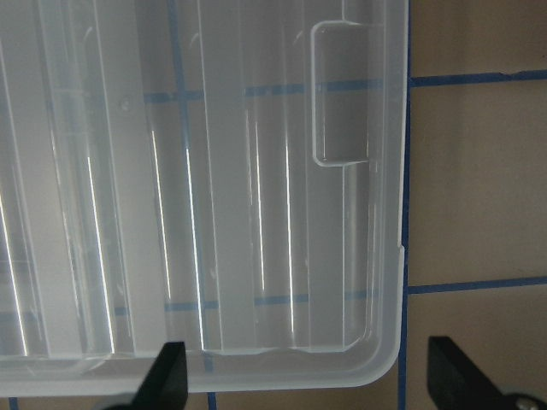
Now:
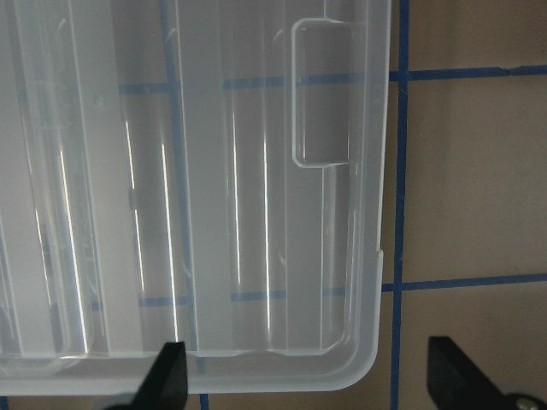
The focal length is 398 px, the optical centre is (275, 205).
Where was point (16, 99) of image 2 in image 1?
[43, 106]
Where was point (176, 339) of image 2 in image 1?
[200, 339]
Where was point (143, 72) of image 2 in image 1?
[166, 77]
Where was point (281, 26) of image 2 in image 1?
[301, 29]
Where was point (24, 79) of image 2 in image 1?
[51, 86]
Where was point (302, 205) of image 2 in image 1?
[323, 205]
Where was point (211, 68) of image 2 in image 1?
[232, 72]
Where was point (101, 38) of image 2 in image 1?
[125, 45]
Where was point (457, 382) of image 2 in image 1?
on the gripper
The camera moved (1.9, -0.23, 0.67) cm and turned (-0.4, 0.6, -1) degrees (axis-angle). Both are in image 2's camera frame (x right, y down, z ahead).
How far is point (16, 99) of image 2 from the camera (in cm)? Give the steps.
Same point in image 1: (43, 106)
Lens distortion: small
Without the rotation = (43, 106) rotated by (0.4, -0.6, 1) degrees = (39, 98)
Parallax in x = 39 - 16 = 23 px
Pixels from centre = 39 - 275 = -236 px
Depth = (focal length × move right - pixels from centre × move ahead) / parallax = (398 × 1.9 - (-236) × 0.67) / 23 = (756.2 - (-158.12)) / 23 = 914.32 / 23 = 39.8 cm
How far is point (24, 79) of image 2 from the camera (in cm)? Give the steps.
Same point in image 1: (51, 86)
Lens distortion: small
Without the rotation = (51, 86) rotated by (0.4, -0.6, 1) degrees = (47, 78)
Parallax in x = 47 - 24 = 23 px
Pixels from centre = 47 - 275 = -228 px
Depth = (focal length × move right - pixels from centre × move ahead) / parallax = (398 × 1.9 - (-228) × 0.67) / 23 = (756.2 - (-152.76)) / 23 = 908.96 / 23 = 39.5 cm
